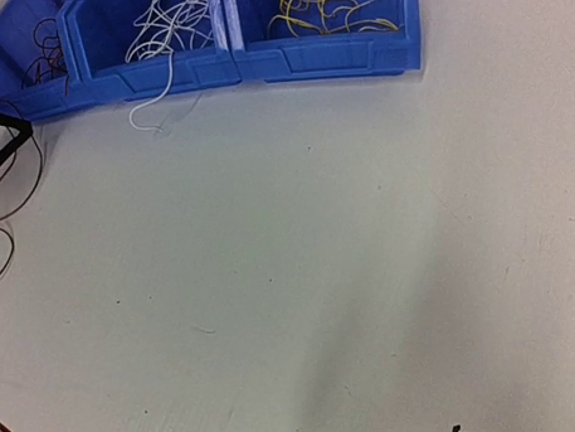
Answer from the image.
depth at pixel (355, 28): 40.2 cm.
sensor-to-pixel (490, 328) distance: 25.3 cm.
pixel (570, 145) depth: 30.3 cm.
real distance pixel (355, 28) to pixel (287, 394): 34.0 cm.
pixel (287, 394) distance to camera: 25.9 cm.
Euclidean distance pixel (25, 0) to pixel (490, 328): 60.9 cm.
